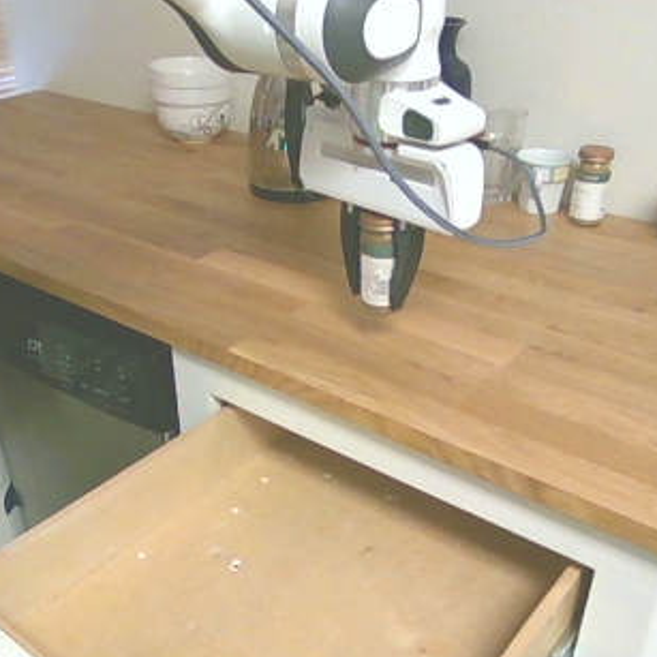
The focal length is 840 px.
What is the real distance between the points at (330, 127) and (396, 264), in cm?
14.3
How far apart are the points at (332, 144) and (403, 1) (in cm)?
18.7
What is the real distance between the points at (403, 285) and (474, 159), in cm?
14.8
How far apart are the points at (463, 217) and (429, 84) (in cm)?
11.6
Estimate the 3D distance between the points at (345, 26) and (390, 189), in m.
0.186
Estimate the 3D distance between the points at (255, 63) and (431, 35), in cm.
14.9
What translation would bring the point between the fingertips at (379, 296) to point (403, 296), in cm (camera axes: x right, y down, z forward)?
2.1, 0.3, -2.4
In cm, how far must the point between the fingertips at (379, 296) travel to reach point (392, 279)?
4.0
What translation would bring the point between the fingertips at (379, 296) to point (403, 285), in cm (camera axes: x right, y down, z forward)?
1.9, -0.7, -3.5
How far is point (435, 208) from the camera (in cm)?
73.7
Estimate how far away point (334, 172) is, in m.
0.809
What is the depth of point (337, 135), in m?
0.789
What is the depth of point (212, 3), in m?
0.656
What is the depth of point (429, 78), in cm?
71.4
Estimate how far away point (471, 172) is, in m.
0.714
